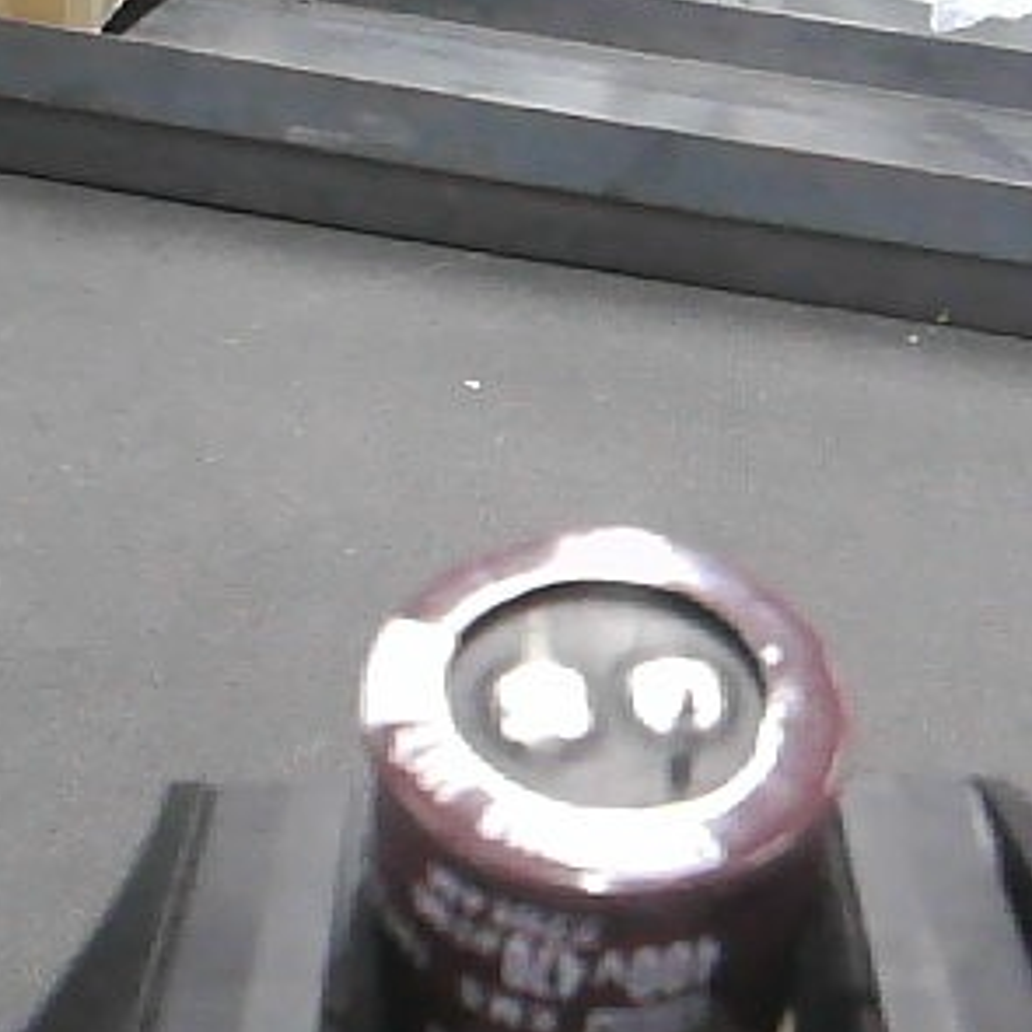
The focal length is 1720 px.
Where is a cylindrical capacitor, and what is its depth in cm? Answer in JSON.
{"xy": [599, 718], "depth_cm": 11.0}
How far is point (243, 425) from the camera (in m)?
0.679
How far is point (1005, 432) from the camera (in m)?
0.750
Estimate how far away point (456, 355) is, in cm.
74.0
